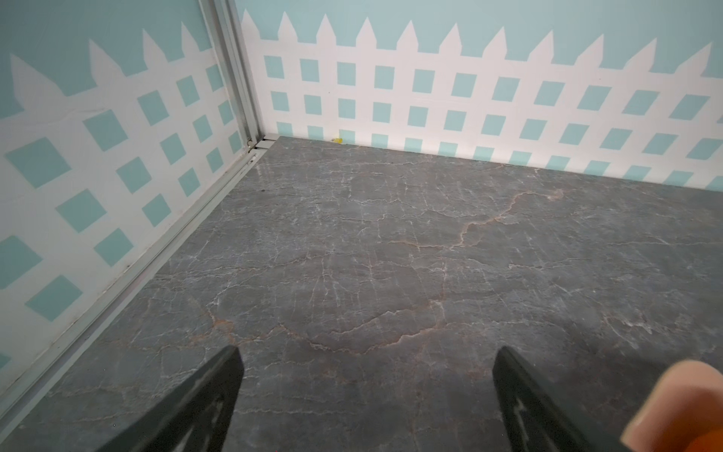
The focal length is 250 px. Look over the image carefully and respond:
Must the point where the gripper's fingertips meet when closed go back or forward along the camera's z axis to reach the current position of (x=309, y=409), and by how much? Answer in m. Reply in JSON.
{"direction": "forward", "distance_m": 0.074}

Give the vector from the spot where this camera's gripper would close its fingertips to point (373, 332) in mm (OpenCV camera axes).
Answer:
(7, 36, 111)

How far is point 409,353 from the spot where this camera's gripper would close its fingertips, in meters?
0.116

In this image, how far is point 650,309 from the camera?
8.94 inches

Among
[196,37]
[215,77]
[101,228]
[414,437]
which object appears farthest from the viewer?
[215,77]

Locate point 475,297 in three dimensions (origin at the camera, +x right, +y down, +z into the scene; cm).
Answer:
(10.0, 6.8, 23.0)

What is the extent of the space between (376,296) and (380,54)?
1.065ft

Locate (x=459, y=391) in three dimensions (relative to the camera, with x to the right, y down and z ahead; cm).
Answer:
(6.6, 11.4, 17.8)

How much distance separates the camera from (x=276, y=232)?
27.8cm

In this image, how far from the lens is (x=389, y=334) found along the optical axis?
8.04 inches

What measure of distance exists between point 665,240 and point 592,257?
0.107m

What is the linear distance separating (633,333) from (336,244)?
0.882 feet

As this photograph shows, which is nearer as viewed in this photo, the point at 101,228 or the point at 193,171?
the point at 101,228

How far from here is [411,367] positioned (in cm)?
18.8

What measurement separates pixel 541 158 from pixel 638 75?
139 millimetres

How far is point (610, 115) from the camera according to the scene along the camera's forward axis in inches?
14.42

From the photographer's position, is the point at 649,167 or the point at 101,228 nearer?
the point at 101,228

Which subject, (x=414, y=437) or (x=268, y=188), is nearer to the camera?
(x=414, y=437)

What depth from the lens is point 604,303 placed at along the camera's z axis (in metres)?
0.230

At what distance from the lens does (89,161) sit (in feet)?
0.807

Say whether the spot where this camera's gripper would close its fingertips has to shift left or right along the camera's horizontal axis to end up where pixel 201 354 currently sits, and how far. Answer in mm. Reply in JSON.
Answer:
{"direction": "left", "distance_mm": 122}

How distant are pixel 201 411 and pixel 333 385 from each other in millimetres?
120

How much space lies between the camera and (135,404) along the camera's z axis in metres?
0.167

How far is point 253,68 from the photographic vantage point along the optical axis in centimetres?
41.6

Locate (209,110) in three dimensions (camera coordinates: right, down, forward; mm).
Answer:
(-237, -153, 384)

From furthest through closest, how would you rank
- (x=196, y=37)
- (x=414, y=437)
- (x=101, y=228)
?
(x=196, y=37) > (x=101, y=228) > (x=414, y=437)

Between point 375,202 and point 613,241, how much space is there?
0.271 meters
